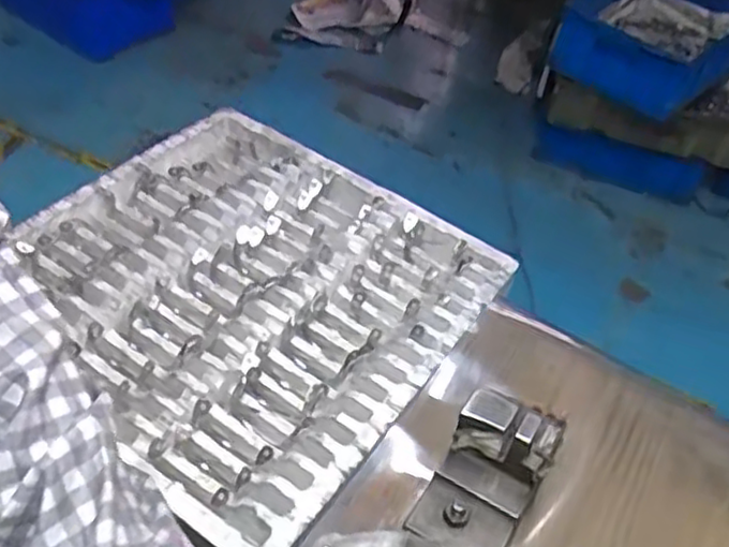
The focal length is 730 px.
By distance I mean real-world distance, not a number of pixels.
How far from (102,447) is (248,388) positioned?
0.481 m

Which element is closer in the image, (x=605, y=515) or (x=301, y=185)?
(x=605, y=515)

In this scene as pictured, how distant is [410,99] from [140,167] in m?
1.457

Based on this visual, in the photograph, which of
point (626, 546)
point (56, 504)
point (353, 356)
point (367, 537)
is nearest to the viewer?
point (56, 504)

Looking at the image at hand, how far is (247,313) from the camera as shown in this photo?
892 millimetres

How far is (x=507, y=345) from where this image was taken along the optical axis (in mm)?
609

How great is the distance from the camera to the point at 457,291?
96.6 cm

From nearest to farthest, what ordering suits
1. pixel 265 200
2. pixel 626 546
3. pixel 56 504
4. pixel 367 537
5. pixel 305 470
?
1. pixel 56 504
2. pixel 367 537
3. pixel 626 546
4. pixel 305 470
5. pixel 265 200

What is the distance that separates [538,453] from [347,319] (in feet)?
1.712

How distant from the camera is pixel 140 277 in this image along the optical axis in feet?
2.972

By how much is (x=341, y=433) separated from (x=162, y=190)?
48.3cm

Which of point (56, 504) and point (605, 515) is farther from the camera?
point (605, 515)

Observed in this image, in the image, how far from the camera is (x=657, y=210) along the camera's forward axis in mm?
2050

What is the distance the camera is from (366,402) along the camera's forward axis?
2.700 ft

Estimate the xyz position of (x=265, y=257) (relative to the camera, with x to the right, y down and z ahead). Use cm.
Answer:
(-13.4, -2.1, 98.8)

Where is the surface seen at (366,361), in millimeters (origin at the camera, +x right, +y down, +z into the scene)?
(2, 107, 874)

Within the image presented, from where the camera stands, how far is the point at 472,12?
98.12 inches

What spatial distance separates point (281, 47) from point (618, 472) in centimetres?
219.0

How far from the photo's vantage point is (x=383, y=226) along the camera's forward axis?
1028 millimetres

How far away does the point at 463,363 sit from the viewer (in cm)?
58.2

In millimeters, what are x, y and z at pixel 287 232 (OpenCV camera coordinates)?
(-110, -59, 1047)

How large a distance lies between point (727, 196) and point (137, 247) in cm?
197.7
